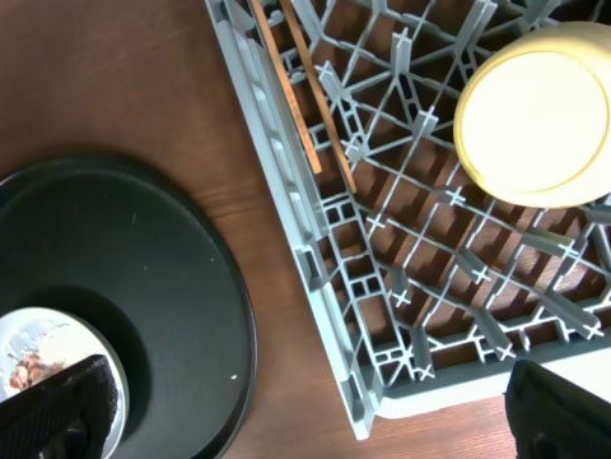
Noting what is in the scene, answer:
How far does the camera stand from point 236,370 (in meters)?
0.405

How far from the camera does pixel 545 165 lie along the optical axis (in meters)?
0.243

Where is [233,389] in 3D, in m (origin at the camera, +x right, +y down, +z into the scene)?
(-0.071, 0.158, 0.408)

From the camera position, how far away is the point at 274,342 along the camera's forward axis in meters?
0.397

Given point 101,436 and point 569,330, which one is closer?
point 101,436

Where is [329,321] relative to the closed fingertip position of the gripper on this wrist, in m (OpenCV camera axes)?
(0.015, 0.028, 0.185)

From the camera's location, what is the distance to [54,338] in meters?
0.439

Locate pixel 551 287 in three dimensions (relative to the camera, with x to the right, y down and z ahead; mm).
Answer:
(200, 47, 333)

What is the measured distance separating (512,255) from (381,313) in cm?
12.0

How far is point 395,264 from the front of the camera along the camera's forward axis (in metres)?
0.361

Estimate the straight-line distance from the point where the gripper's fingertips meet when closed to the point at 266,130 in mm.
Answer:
208

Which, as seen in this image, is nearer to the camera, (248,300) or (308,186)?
(308,186)

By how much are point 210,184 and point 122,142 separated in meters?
0.102

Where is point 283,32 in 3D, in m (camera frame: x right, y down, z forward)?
(-0.019, -0.168, 0.352)

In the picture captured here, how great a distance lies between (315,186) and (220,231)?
106 mm

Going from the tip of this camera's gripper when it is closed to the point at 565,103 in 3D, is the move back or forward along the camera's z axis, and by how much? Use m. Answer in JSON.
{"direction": "forward", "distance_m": 0.134}

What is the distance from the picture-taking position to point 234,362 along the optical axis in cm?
40.5

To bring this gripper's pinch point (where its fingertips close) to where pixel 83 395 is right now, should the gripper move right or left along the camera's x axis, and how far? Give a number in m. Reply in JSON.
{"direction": "left", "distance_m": 0.045}

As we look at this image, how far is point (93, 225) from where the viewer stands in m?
0.421

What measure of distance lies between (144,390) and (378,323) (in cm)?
25.6

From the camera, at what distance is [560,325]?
33.3 centimetres

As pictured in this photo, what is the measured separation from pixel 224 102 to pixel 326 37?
0.361ft

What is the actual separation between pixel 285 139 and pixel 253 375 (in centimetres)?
21.8

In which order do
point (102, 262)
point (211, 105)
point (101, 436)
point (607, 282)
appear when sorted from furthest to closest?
1. point (102, 262)
2. point (211, 105)
3. point (607, 282)
4. point (101, 436)

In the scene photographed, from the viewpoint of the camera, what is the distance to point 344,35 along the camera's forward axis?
1.148 ft

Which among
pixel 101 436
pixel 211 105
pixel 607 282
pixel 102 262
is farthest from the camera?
pixel 102 262

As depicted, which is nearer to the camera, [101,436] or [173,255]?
[101,436]
